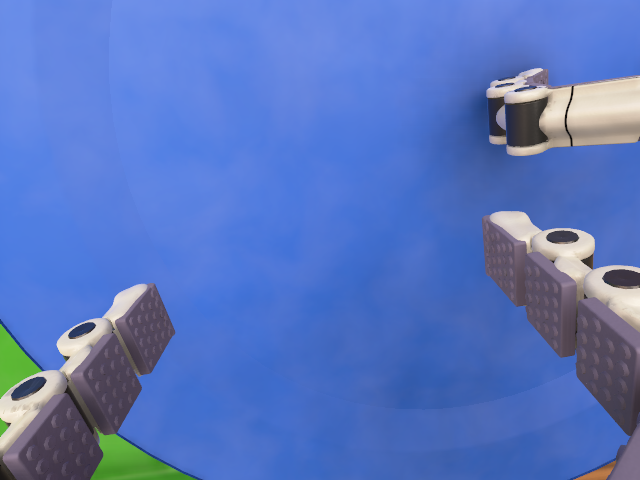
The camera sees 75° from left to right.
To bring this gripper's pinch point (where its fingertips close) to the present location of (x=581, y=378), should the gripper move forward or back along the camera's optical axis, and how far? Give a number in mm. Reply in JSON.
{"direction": "back", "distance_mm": 53}

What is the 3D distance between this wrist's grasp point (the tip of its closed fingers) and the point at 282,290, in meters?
0.093

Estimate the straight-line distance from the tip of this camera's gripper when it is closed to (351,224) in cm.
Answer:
8.6

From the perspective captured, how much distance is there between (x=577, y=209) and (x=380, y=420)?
0.180m

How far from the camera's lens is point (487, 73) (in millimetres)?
214

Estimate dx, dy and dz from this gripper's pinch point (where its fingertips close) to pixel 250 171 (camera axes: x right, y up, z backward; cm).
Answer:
(-3.6, 4.9, -6.5)

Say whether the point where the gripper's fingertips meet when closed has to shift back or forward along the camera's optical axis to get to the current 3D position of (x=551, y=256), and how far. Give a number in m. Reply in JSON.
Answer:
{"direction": "back", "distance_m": 0.039}

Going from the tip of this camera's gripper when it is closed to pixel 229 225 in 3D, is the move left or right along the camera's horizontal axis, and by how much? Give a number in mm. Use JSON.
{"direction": "left", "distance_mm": 48}

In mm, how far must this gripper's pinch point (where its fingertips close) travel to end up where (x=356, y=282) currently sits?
97

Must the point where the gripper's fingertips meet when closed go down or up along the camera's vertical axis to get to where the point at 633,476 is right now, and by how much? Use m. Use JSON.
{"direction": "down", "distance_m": 0.018}

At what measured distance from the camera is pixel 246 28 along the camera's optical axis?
19.3 centimetres

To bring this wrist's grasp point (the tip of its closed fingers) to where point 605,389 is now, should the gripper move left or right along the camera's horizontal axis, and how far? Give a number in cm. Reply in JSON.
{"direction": "right", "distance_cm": 6.0}

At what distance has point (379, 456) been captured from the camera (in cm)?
27.6

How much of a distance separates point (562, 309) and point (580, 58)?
0.182 metres

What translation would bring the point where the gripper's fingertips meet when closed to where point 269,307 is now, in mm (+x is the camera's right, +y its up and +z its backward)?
(-29, -26, -91)

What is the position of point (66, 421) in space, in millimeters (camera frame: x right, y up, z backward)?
(-60, -43, -98)

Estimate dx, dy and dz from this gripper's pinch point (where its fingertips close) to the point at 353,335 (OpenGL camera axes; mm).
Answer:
(21, -45, -105)

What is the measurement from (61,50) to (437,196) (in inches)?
7.66

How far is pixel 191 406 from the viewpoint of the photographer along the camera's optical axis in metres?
0.243

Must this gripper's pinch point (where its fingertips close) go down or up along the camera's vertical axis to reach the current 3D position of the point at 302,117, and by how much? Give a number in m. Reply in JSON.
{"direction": "up", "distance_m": 0.075}
